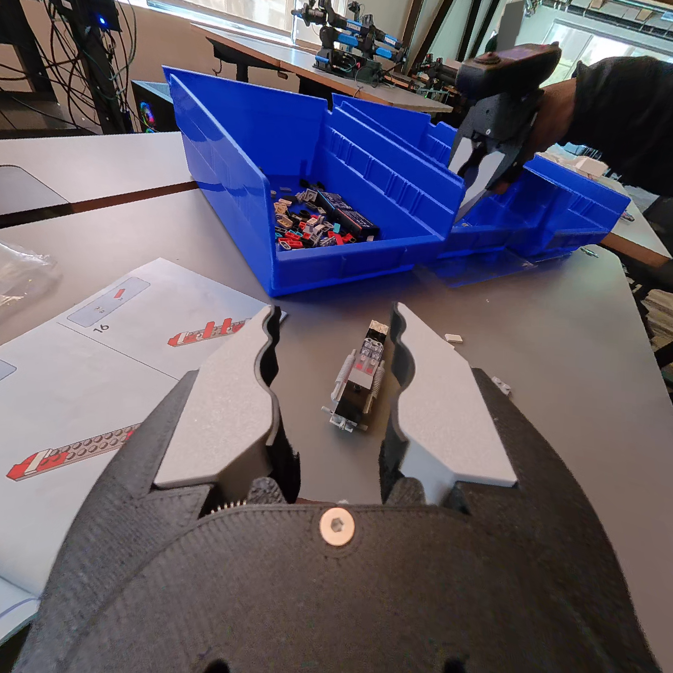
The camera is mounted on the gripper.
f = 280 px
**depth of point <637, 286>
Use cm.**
about 211.8 centimeters

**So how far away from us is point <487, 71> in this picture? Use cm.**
about 26.9 centimeters

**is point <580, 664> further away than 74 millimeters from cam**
nope

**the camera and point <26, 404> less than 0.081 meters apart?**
nope

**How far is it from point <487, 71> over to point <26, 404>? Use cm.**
about 44.0 centimeters

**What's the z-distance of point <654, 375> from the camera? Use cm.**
about 32.3 centimeters

